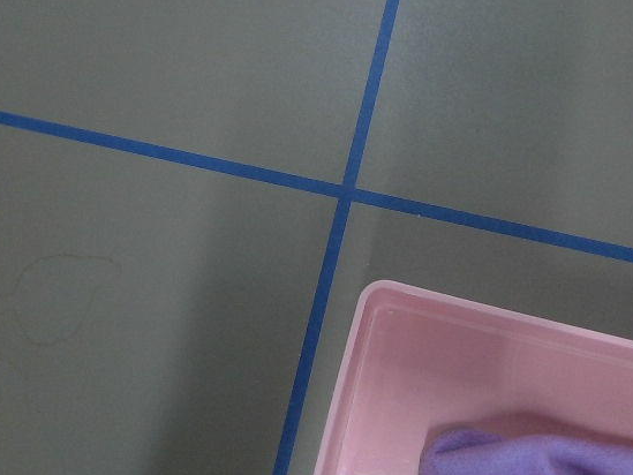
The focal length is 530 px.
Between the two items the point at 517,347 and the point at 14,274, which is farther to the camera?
the point at 14,274

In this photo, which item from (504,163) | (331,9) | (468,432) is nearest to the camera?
(468,432)

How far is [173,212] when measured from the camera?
0.413 metres

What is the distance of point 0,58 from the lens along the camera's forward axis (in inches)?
17.54

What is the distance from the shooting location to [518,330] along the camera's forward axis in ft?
1.191

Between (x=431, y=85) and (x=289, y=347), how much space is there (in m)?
0.226

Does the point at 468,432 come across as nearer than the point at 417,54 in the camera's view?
Yes

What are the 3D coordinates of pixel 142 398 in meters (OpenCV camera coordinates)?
(-0.126, 0.117, 0.395)

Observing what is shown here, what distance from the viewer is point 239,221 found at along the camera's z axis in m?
0.407

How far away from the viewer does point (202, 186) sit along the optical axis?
41.4 centimetres

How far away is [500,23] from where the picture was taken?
16.18 inches

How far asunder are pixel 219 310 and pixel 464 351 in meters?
0.179

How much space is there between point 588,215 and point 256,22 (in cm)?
29.7

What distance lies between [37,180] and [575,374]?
42.8 centimetres

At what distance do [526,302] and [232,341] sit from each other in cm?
21.5

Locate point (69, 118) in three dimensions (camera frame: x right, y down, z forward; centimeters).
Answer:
(-19.7, -9.6, 43.2)

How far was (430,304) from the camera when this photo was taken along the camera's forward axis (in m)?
0.332

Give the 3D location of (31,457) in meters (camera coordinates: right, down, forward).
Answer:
(-0.206, 0.159, 0.396)

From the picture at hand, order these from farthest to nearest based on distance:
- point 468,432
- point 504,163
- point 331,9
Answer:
point 331,9
point 504,163
point 468,432

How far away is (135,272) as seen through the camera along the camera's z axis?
40.8 centimetres

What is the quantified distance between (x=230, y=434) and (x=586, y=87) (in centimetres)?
37.0

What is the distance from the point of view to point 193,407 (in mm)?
391

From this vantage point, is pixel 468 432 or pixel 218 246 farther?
pixel 218 246
